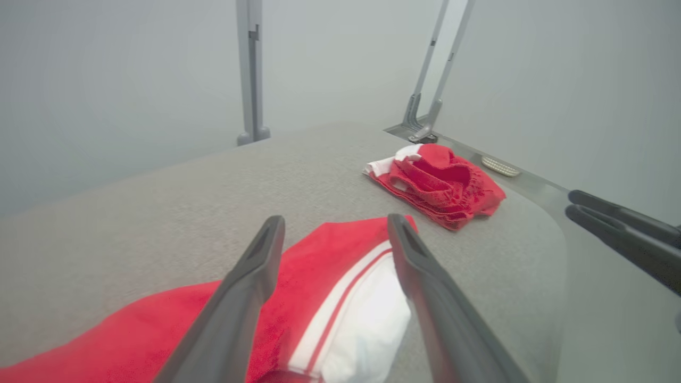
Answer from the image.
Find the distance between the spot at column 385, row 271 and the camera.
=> Approximately 0.239m
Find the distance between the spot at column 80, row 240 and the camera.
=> Approximately 0.236m
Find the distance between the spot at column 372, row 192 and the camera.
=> Approximately 0.367m
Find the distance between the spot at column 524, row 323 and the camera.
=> Approximately 0.263m
